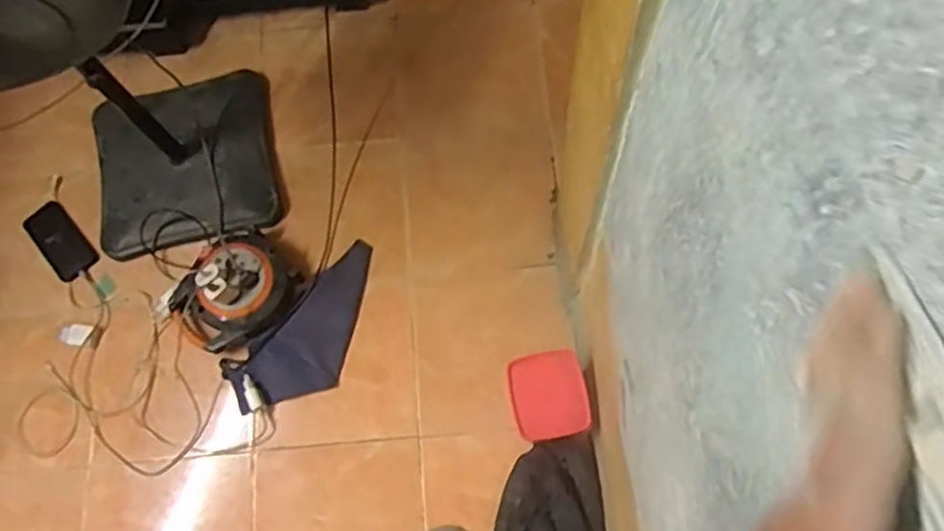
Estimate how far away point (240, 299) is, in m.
1.309
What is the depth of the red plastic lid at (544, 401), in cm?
115.7
